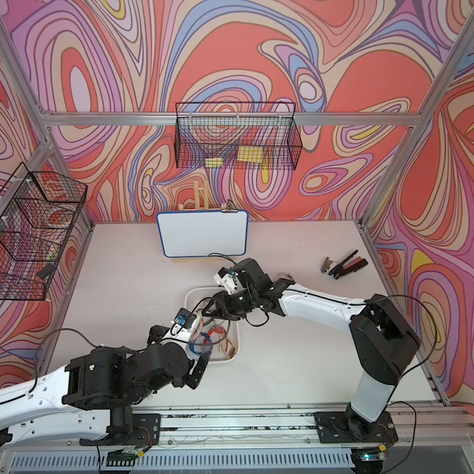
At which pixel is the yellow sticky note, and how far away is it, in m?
(254, 153), 0.913 m
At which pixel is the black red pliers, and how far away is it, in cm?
(337, 269), 103.4 cm
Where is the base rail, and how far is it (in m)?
(278, 440), 0.742 m
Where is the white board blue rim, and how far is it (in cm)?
(182, 234), 98.8 cm
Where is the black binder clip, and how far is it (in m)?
(229, 208), 0.917 m
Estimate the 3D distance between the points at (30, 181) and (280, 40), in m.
0.799
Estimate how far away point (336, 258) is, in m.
1.098
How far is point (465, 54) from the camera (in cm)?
76.1
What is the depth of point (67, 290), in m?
1.074
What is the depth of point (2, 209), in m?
0.732
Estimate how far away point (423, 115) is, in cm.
88.9
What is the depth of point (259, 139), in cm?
98.6
